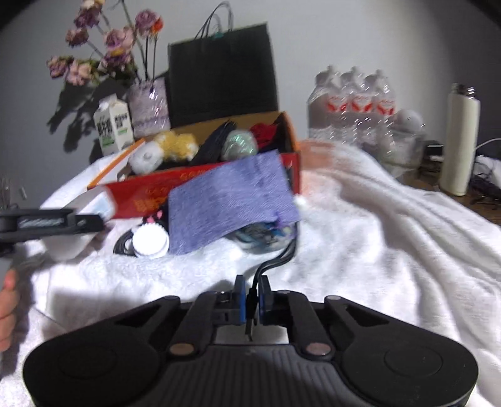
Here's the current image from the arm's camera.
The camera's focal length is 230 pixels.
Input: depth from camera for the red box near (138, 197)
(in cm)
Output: 31cm
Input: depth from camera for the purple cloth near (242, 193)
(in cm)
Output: 24cm
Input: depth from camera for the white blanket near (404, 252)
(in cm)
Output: 19cm
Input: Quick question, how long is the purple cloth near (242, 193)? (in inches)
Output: 5in
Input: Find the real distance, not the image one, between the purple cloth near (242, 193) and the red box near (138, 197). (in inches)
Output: 7in
